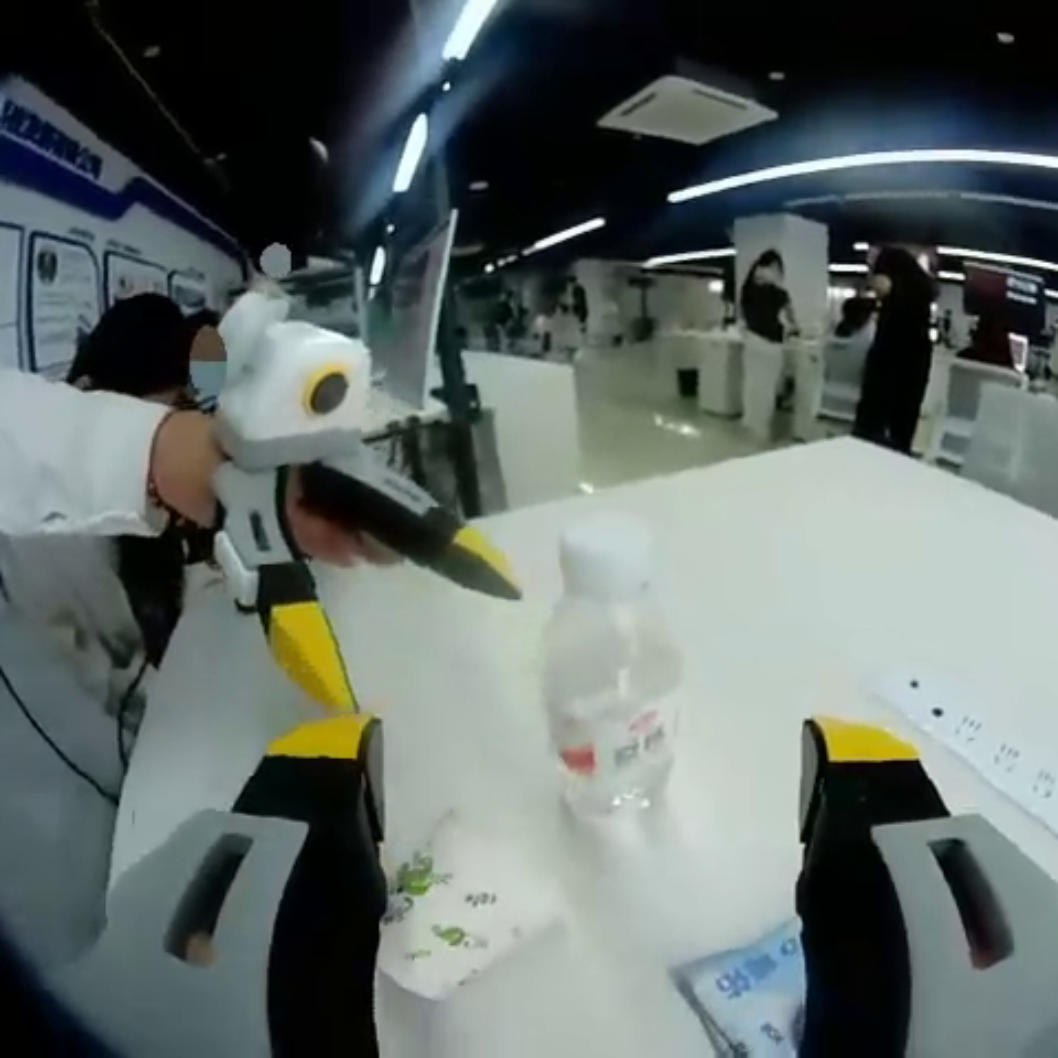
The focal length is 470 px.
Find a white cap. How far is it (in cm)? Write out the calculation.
Pixel: (607, 549)
Edges: (560, 558), (651, 558)
Size in the image = 651 - 560 = 91 px
Actual size ≈ 3.0 cm
Distance from the camera = focal length · actual size / size in the image = 470 · 3.0 / 91 = 15.5 cm
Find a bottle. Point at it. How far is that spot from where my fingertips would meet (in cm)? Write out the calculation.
Where the fingertips would meet: pixel (618, 704), depth ≈ 12.8 cm
Bottle: pixel (611, 662), depth ≈ 15.9 cm
Ahead = object depth - fingertip depth = 15.9 - 12.8 = 3.1 cm
Right of the fingertips ≈ 0.0 cm
Down from the fingertips ≈ -0.3 cm
Straight-line distance = √(ahead² + right² + down²) = √(3.1² + 0.0² + (-0.3)²) = 3.1 cm
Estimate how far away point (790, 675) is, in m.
0.307
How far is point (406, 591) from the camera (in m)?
0.444
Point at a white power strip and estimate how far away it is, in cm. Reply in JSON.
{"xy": [931, 715], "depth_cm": 24.0}
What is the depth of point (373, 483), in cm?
23.6
